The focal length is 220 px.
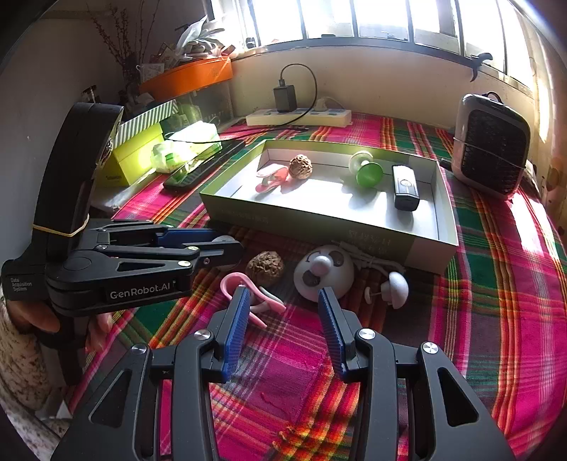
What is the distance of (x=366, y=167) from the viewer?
0.22m

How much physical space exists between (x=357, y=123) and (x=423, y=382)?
501 millimetres

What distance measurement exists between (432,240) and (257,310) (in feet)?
0.44

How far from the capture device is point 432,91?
1.123 ft

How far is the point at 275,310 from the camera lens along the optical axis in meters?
0.15

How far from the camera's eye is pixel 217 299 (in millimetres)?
166

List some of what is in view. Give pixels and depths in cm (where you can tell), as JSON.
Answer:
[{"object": "walnut", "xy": [265, 268], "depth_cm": 15.6}, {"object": "heater", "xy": [493, 145]}, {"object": "open box", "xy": [319, 220], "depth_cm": 16.6}]

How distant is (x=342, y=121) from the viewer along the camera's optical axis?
1.298ft

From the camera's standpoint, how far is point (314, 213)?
0.537ft

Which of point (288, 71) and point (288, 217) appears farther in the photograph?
point (288, 71)

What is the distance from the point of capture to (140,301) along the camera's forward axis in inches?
3.54

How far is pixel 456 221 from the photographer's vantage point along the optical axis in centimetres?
18.1

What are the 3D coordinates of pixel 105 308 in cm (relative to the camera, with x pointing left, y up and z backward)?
(8.3, -3.3, -7.3)

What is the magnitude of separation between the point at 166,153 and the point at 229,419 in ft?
1.33

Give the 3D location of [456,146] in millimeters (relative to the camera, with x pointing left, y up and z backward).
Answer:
(-239, 124, -207)

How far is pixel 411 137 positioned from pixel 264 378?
0.47 m

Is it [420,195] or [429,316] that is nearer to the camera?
[429,316]

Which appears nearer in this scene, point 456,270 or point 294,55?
point 456,270
